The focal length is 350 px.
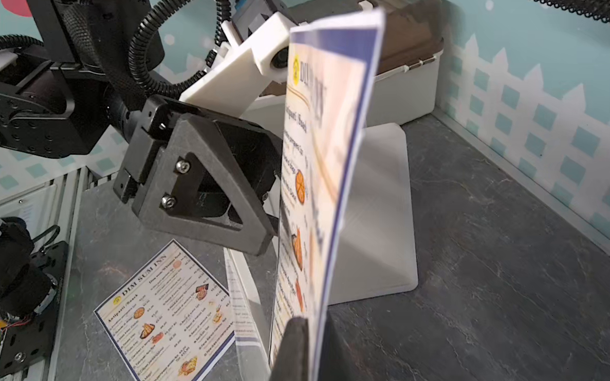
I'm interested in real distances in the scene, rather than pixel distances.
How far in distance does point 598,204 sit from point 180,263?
2.025 feet

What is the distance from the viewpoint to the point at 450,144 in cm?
62.0

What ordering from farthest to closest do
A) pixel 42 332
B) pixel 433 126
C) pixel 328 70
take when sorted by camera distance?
1. pixel 433 126
2. pixel 42 332
3. pixel 328 70

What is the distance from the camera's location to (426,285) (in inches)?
18.69

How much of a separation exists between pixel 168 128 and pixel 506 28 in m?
0.510

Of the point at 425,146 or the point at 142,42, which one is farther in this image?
the point at 425,146

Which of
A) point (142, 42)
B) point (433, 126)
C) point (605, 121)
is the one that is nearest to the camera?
point (142, 42)

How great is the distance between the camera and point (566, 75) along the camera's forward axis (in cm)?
43.9

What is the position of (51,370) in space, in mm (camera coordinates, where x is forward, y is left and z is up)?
(501, 345, -226)

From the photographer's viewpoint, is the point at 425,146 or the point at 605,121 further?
the point at 425,146

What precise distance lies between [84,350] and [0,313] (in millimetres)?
150

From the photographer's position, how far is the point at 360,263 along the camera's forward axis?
44.4 cm

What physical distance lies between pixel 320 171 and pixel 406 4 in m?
0.548

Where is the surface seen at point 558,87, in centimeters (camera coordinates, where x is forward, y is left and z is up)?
(45.6, -34.6, 13.3)

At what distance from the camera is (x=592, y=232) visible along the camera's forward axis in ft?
1.595

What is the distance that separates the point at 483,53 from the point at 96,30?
55.6 cm

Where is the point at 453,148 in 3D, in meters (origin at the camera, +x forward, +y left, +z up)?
(0.612, -0.266, 0.073)

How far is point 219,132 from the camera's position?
199mm

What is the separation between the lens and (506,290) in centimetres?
45.0

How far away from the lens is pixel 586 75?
41.5cm

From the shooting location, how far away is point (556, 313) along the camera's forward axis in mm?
423

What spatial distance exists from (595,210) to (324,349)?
569 mm

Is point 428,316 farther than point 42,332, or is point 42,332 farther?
point 42,332
